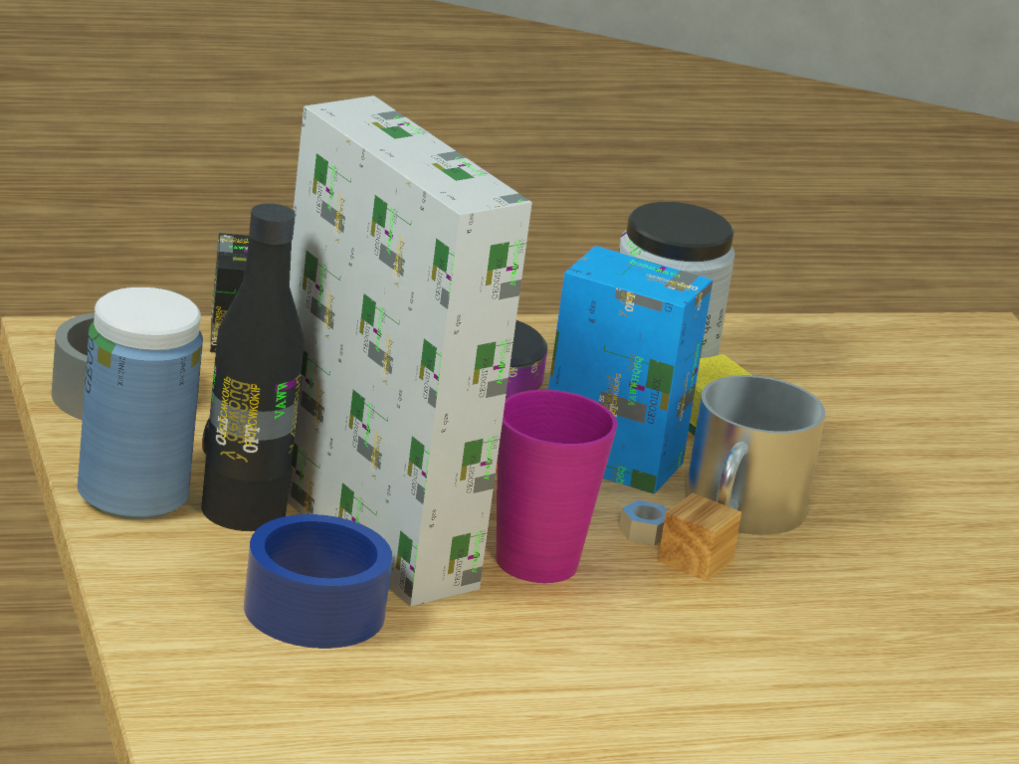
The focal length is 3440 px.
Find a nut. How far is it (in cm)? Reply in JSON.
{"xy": [643, 522], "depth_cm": 244.7}
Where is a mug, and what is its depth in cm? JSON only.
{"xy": [757, 451], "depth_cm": 245.7}
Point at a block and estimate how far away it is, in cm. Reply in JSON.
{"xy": [700, 536], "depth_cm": 240.7}
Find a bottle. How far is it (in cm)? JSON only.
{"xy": [256, 384], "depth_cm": 234.9}
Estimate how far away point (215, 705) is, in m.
2.194
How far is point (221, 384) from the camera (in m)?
2.362
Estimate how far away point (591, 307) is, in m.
2.486
